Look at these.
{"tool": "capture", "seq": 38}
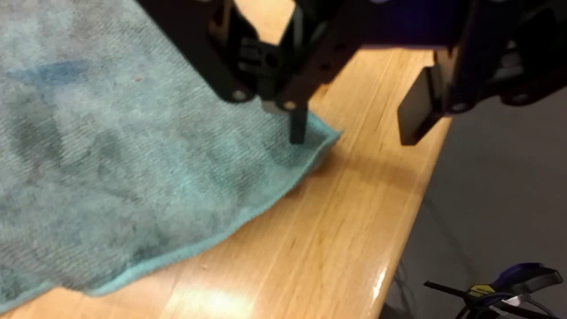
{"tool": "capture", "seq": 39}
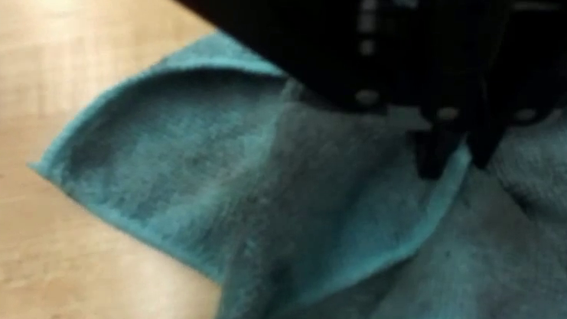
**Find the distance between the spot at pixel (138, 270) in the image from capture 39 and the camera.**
189 millimeters.

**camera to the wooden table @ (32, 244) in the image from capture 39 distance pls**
195 millimeters.

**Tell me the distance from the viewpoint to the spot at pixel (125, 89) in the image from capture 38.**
176 millimeters.

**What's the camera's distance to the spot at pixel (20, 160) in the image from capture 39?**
205 millimeters.

